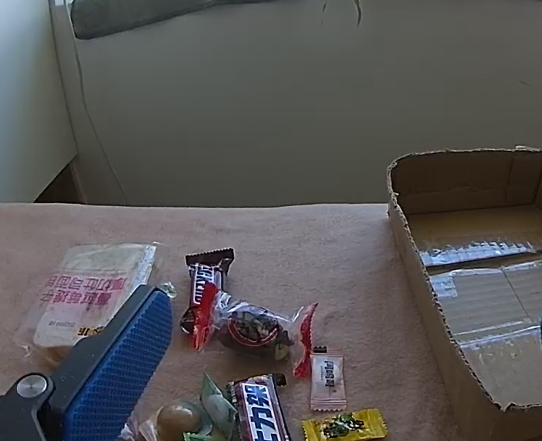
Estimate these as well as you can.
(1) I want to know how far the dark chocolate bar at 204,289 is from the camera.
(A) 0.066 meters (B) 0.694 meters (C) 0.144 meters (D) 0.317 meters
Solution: D
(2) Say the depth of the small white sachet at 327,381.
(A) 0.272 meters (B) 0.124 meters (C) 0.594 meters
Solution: A
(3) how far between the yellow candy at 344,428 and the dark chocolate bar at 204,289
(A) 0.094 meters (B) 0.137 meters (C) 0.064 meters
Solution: B
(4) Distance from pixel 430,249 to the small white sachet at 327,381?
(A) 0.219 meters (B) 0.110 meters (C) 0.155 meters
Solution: C
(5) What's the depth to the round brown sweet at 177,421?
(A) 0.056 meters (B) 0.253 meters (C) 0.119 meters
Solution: B
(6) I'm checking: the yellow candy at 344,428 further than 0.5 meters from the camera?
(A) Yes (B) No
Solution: B
